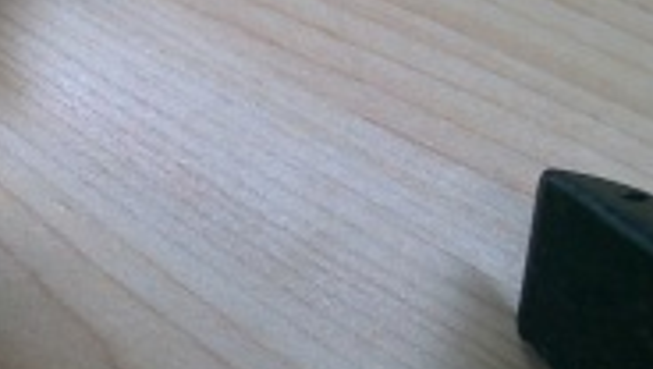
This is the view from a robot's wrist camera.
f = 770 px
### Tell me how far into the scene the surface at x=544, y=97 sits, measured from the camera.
13.1 cm

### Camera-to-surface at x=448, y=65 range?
13.0 cm

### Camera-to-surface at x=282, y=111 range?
12.1 cm

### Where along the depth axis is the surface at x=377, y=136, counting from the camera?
12.2 cm

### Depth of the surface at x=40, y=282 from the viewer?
10.1 cm

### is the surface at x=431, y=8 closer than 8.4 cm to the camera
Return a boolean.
False

